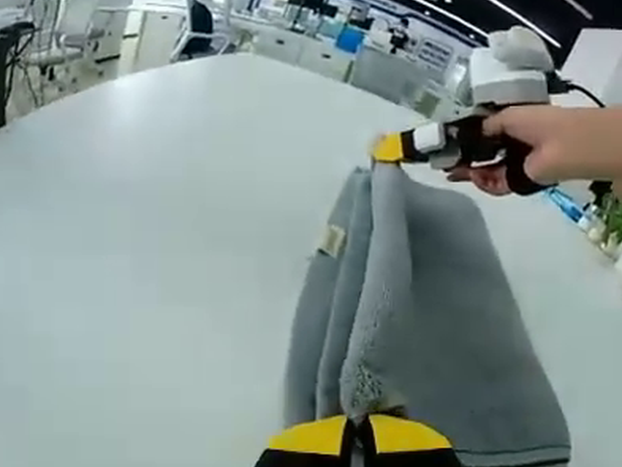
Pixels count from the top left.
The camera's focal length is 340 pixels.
what's the real distance the white bench near (114, 242) to the point at (336, 54)
Use cm. Return JSON.
=> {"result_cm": 269.6}
How far apart are the point at (581, 231) and the point at (453, 29) in real space, point to point? Use cm. Return JSON.
=> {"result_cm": 593.3}
How far from the point at (198, 418) is the point at (448, 18)? Use cm. Return JSON.
=> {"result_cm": 669.2}
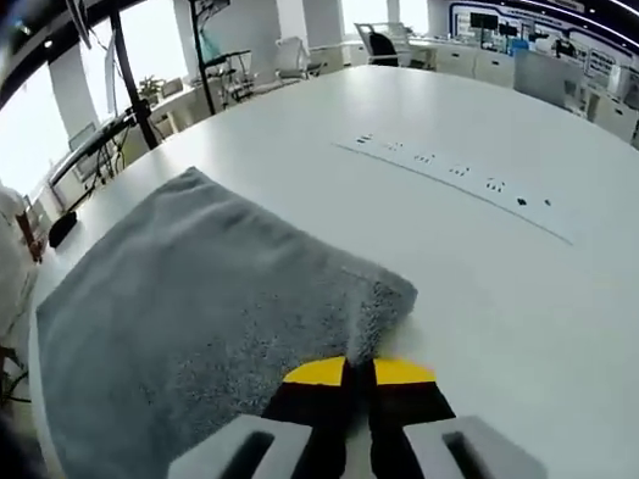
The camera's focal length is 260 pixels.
what's the real distance the white bench near (534, 311) to the point at (426, 140)
Use cm. Return JSON.
=> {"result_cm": 24.2}
How far apart are the point at (171, 59) and the long flat power strip near (461, 177) in real space, point to point? Use cm. Return JSON.
=> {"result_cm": 486.2}
How far from the point at (248, 87) is the point at (287, 240)? Use cm. Return JSON.
=> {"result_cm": 300.1}
